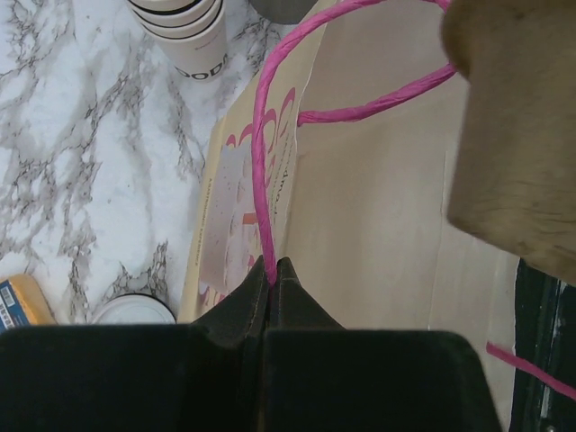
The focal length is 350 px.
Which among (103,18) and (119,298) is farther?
(103,18)

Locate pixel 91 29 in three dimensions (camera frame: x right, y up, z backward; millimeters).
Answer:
(-242, 232, -423)

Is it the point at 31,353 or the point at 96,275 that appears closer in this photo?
the point at 31,353

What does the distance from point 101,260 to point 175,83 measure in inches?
8.93

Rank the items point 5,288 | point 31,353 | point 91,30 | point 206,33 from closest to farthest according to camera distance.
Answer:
point 31,353
point 206,33
point 5,288
point 91,30

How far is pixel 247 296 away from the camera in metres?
0.098

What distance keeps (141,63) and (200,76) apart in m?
0.084

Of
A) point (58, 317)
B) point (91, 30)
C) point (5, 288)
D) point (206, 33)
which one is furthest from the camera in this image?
point (91, 30)

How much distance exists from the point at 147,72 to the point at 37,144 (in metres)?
0.153

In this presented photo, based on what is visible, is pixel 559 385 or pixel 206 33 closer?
pixel 206 33

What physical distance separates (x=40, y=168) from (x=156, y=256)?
17.1 centimetres

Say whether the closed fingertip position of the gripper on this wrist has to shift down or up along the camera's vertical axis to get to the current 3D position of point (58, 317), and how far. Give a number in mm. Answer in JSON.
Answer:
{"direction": "down", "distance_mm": 91}

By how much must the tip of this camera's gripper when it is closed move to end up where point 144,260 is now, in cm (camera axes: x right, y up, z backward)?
(-16.2, -2.8, -25.6)

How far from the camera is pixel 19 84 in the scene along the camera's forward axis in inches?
16.28

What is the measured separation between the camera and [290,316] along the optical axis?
0.274 ft

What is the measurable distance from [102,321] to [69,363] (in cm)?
39.8

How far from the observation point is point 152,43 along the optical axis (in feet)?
1.399

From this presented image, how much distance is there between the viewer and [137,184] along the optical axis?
0.411 m

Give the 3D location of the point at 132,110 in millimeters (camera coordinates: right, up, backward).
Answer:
(-188, 131, -418)

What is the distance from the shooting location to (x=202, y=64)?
0.375 metres

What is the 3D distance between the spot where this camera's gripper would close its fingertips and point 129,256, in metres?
0.313

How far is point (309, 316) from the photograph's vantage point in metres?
0.084

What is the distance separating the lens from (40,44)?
1.374 feet

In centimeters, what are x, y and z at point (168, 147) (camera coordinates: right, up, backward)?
(-14.4, 8.7, -41.7)

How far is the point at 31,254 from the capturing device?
0.398m

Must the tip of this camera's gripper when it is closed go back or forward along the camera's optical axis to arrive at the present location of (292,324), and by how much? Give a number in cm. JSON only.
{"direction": "back", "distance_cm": 7.1}

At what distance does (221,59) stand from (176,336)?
41.8 centimetres
